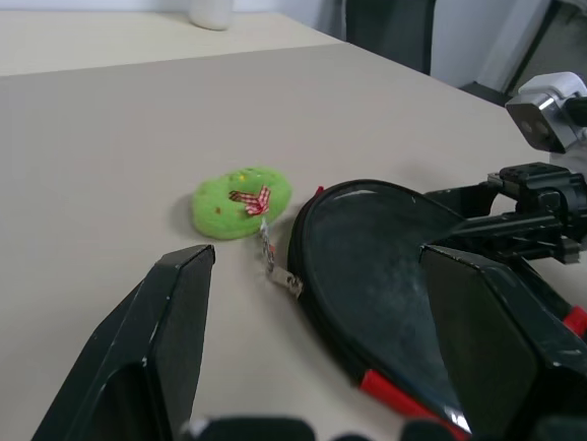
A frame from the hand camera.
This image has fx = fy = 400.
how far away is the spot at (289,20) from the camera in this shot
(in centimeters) 85.5
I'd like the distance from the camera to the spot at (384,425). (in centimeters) 17.9
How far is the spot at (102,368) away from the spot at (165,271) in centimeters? 2.1
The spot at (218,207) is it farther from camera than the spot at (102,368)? yes
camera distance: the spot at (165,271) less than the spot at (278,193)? yes
